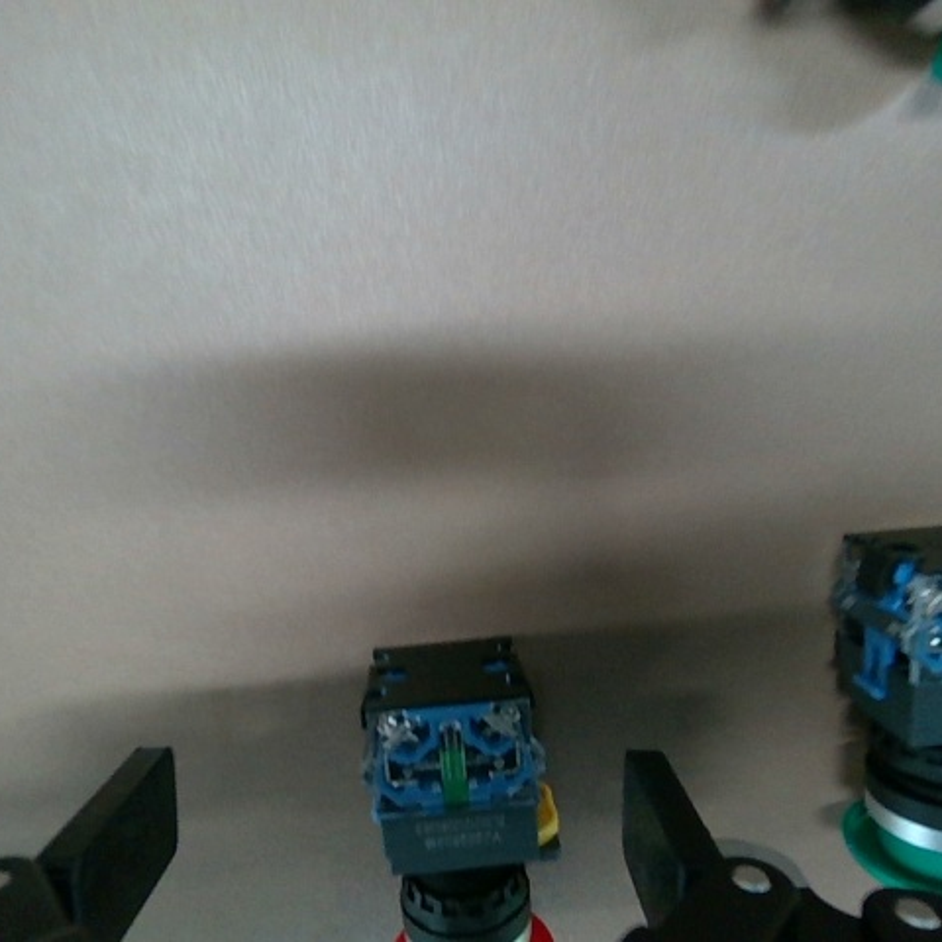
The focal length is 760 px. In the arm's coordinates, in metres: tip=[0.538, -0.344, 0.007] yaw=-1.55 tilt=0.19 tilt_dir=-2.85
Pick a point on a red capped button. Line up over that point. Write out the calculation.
Red capped button: pixel (454, 776)
Going straight down, the gripper lands at: (401, 767)
Offset right in the picture ≈ 0.011 m
Offset up in the picture ≈ 0.001 m
Picture right, in the arm's axes = (cos(yaw), sin(yaw)) = (cos(-1.55), sin(-1.55)) = (0.021, -1.000)
Picture up, in the arm's axes = (-sin(yaw), cos(yaw)) = (1.000, 0.021)
Move = offset right · picture right + offset up · picture up = 0.011 · (0.021, -1.000) + 0.001 · (1.000, 0.021) = (0.001, -0.011) m
Target = tip + move = (0.538, -0.344) + (0.001, -0.011) = (0.539, -0.355) m
Length of the move = √(0.001² + (-0.011)²) = 0.011 m
Lined up before the move (within 0.02 m)? 0.011 < 0.02, so yes
